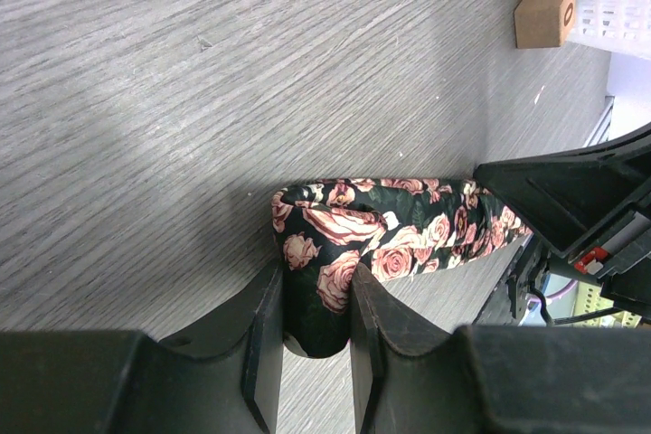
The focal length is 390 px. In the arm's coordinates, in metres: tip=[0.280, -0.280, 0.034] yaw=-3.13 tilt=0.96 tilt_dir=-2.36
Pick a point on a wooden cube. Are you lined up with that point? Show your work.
Wooden cube: pixel (545, 17)
Where the gripper would land, going straight down: (279, 253)
Offset right in the image ≈ 0.215 m
Offset up in the image ≈ 0.120 m
Image right, in the arm's axes = (cos(yaw), sin(yaw)) = (cos(-3.13), sin(-3.13)) = (-1.000, -0.012)
Image up, in the arm's axes = (-sin(yaw), cos(yaw)) = (0.012, -1.000)
Move = offset right × image right + offset up × image up = 0.215 × (-1.000, -0.012) + 0.120 × (0.012, -1.000) = (-0.214, -0.123) m
Goal = tip + move = (0.280, -0.280) + (-0.214, -0.123) = (0.066, -0.403) m
Distance to move = √((-0.214)² + (-0.123)²) = 0.247 m
Lined up (within 0.02 m)? 0.247 ≥ 0.02, so no
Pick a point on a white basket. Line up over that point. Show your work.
White basket: pixel (649, 29)
Where the gripper would land, going straight down: (279, 253)
Offset right in the image ≈ 0.263 m
Offset up in the image ≈ 0.112 m
Image right, in the arm's axes = (cos(yaw), sin(yaw)) = (cos(-3.13), sin(-3.13)) = (-1.000, -0.012)
Image up, in the arm's axes = (-sin(yaw), cos(yaw)) = (0.012, -1.000)
Move = offset right × image right + offset up × image up = 0.263 × (-1.000, -0.012) + 0.112 × (0.012, -1.000) = (-0.262, -0.115) m
Goal = tip + move = (0.280, -0.280) + (-0.262, -0.115) = (0.018, -0.395) m
Distance to move = √((-0.262)² + (-0.115)²) = 0.286 m
Lined up before the move (within 0.02 m)? 0.286 ≥ 0.02, so no
